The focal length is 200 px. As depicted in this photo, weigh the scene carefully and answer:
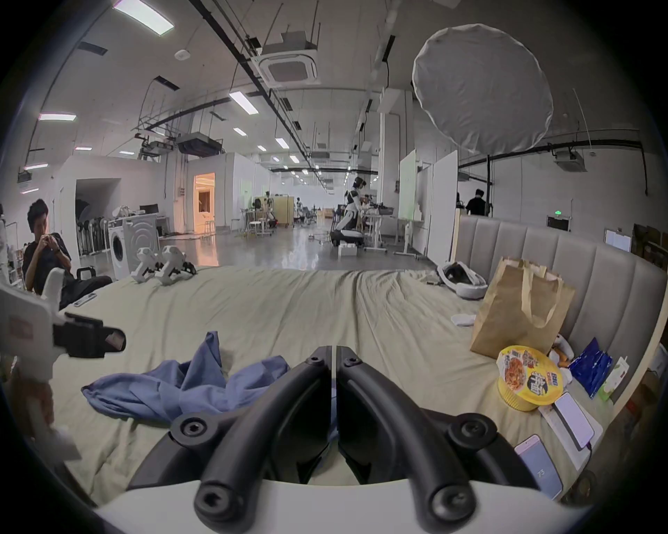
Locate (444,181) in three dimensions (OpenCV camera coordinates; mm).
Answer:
(1685, -1308, 2529)

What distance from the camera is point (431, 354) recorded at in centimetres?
41.0

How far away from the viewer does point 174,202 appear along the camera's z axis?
5.38 m

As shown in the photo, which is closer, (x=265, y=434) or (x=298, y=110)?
(x=265, y=434)

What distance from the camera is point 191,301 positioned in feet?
1.94

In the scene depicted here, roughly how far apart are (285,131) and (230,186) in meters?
2.82

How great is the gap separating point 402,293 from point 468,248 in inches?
19.49

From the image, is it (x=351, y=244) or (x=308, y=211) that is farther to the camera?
(x=308, y=211)

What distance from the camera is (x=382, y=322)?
0.56 m

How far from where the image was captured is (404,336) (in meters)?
0.49

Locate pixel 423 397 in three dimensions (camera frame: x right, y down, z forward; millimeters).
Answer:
(168, 244, 293)

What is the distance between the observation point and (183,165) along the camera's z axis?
17.753ft

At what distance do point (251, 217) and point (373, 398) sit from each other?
688.4cm

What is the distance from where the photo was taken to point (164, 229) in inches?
209.35

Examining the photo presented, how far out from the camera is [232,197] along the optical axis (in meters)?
6.12

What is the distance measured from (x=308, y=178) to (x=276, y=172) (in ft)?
4.30

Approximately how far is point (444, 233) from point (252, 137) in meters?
7.34

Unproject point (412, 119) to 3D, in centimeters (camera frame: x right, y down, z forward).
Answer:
(251.9, -473.8, 484.4)

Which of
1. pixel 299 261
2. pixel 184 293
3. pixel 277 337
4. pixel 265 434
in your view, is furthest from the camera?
pixel 299 261

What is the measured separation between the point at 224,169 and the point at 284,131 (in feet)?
8.40

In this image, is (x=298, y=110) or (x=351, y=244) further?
(x=298, y=110)

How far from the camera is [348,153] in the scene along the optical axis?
693.7 cm

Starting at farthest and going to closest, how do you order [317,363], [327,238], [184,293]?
[327,238] → [184,293] → [317,363]
